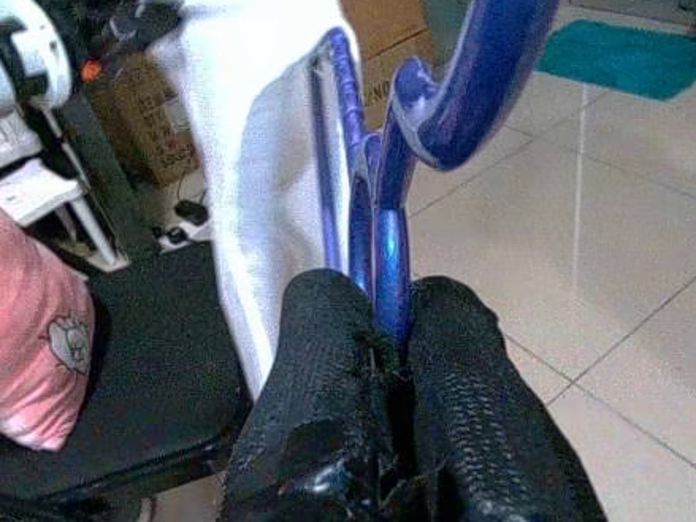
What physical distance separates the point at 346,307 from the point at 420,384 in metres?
0.014

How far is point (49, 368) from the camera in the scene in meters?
0.749

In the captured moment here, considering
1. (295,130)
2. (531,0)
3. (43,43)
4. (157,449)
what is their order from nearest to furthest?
1. (531,0)
2. (295,130)
3. (43,43)
4. (157,449)

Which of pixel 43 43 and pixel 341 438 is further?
pixel 43 43

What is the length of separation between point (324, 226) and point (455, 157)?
0.297 ft

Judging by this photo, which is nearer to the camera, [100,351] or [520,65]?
[520,65]

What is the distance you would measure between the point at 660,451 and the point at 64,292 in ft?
2.796

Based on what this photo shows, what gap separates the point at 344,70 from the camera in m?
0.171

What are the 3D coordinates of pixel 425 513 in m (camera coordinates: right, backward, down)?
(0.007, -0.063, 0.024)

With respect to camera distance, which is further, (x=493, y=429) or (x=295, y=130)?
(x=295, y=130)

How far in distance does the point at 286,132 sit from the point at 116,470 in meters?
0.629

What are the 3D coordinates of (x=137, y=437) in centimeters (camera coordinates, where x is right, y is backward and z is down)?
(-24.1, -72.9, 20.0)

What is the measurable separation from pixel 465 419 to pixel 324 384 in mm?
15

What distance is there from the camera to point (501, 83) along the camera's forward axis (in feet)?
0.206

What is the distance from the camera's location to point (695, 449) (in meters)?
0.930

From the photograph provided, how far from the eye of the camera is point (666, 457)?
929mm

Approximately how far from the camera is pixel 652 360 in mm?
1045

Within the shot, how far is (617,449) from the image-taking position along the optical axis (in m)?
0.954

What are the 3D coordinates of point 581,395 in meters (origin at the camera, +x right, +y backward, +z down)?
(0.368, -1.029, 0.212)

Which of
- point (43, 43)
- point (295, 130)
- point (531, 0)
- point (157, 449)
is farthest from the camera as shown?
point (157, 449)

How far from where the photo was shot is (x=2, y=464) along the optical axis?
75.2 centimetres

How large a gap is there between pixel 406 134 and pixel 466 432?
0.032 meters

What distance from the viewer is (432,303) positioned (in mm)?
87
